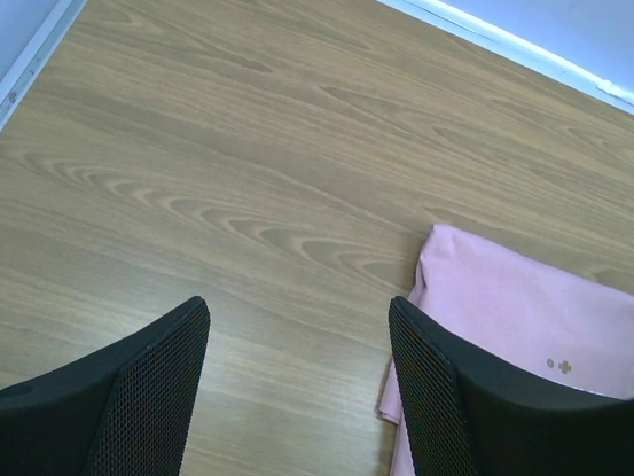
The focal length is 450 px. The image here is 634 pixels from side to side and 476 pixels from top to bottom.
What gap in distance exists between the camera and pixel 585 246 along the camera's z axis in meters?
0.460

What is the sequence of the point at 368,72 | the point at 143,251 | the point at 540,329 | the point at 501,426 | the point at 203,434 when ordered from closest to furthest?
the point at 501,426 → the point at 203,434 → the point at 143,251 → the point at 540,329 → the point at 368,72

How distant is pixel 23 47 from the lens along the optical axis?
405 mm

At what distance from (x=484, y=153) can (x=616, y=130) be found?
0.656 feet

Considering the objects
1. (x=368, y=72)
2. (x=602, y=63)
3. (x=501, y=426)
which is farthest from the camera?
(x=602, y=63)

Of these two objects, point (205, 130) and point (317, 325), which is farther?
point (205, 130)

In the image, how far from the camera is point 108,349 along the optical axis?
0.099 meters

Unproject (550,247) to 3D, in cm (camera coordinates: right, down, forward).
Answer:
(23.4, 0.9, 44.8)

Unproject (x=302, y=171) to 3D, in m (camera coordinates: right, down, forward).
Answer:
(-0.014, -0.059, 0.406)

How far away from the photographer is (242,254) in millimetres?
364

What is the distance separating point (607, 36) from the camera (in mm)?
523

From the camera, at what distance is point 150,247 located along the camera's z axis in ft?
1.141

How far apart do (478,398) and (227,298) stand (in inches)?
11.64

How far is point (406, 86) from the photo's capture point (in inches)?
18.65

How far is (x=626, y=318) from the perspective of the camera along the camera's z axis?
42.5 centimetres

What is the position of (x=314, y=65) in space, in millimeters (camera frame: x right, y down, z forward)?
(-2, -171, 452)

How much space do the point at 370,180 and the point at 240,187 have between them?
0.399ft

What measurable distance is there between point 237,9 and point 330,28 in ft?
0.317

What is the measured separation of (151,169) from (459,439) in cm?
34.6

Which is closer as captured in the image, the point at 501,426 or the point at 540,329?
the point at 501,426

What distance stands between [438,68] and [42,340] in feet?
1.490

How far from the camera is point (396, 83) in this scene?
0.471 m
